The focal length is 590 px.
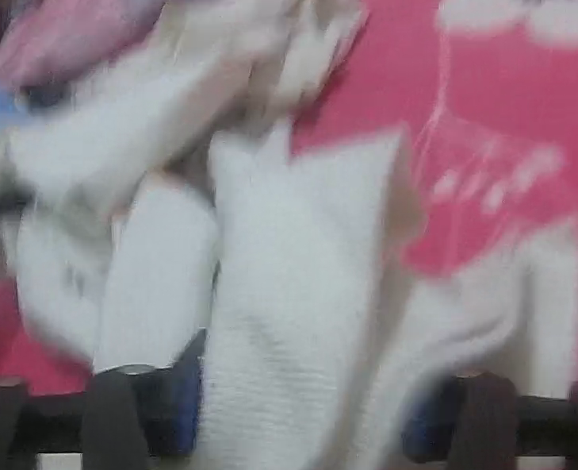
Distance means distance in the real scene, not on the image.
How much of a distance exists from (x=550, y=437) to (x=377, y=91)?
0.34m

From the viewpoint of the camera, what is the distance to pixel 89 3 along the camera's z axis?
2.594 feet

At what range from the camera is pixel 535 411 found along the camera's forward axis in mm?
84

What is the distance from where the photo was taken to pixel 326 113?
40.5 centimetres

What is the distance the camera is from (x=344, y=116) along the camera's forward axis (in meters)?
0.39

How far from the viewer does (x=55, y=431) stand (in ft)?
0.28

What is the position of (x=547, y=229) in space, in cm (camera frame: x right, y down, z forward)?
(11.2, -0.2, 23.9)

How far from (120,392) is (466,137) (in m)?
0.27

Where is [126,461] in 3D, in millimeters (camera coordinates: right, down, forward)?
(-21, 29, 71)

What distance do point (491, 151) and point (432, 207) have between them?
4.6 centimetres

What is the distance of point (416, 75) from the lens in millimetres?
384

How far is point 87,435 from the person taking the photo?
7.7 cm

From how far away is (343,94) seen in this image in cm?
41.3

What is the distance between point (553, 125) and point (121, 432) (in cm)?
27.4

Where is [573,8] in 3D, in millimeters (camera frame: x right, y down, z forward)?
(196, -155, 352)

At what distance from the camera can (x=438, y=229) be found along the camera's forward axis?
0.28 m
